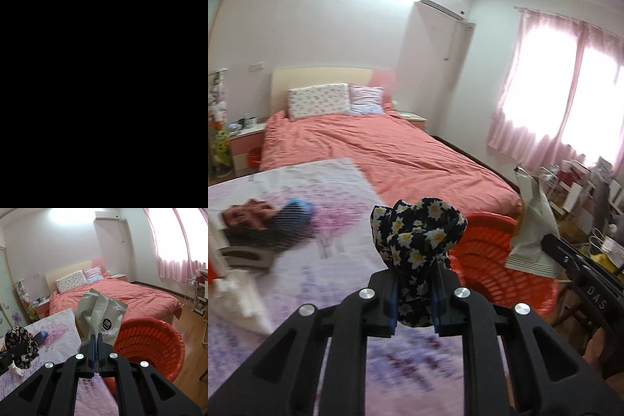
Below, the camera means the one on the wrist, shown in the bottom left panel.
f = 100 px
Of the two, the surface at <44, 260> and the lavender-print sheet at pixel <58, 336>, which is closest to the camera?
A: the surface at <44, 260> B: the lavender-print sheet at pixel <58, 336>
B
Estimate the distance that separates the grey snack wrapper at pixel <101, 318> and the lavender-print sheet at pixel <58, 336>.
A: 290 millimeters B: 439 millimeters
A
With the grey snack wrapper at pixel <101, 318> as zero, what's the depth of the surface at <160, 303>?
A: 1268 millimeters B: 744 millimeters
B
